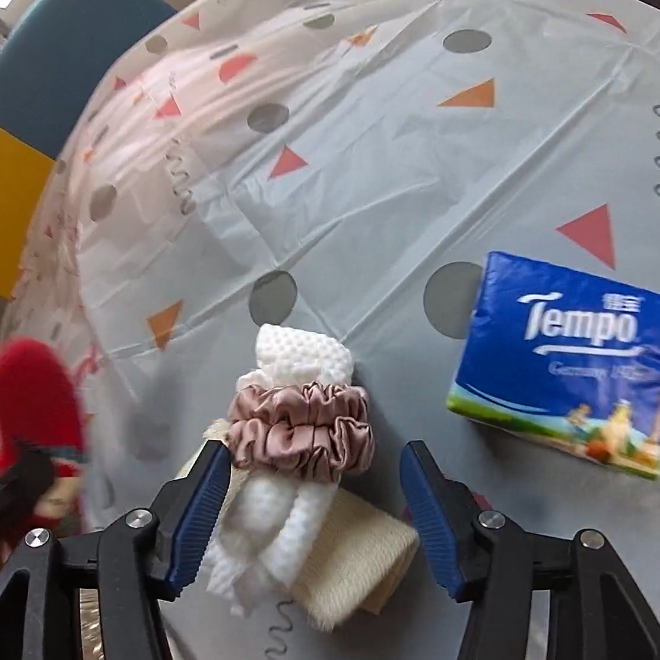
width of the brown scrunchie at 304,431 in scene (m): 0.03
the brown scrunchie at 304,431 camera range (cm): 11
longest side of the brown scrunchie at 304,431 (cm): 5
